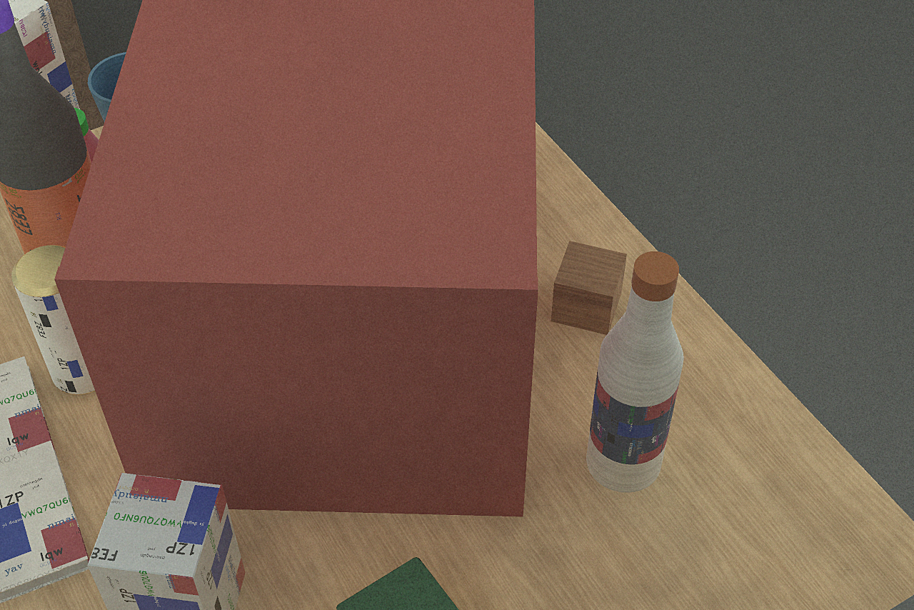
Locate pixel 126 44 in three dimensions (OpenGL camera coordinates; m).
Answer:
(-0.690, 0.544, -2.691)

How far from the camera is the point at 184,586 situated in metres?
0.84

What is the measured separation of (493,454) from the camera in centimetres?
93.5

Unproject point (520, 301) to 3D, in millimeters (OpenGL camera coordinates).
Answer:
(39, 2, -804)

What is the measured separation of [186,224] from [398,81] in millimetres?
195

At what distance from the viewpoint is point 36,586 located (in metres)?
0.96

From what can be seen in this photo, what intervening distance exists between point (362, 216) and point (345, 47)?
0.17 meters

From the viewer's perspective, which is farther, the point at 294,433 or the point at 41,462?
the point at 41,462

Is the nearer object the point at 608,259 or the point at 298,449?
the point at 298,449

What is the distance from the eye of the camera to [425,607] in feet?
3.00

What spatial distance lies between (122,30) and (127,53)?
1.88 m

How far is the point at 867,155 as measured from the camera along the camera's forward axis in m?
2.46

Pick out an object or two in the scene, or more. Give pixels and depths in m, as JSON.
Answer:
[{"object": "block", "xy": [588, 287], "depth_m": 1.084}]

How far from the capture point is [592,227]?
1200 millimetres

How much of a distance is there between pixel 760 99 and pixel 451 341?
1.89 metres

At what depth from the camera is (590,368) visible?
3.585 ft

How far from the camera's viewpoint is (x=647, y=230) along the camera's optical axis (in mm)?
2338

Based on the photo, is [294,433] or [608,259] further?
[608,259]
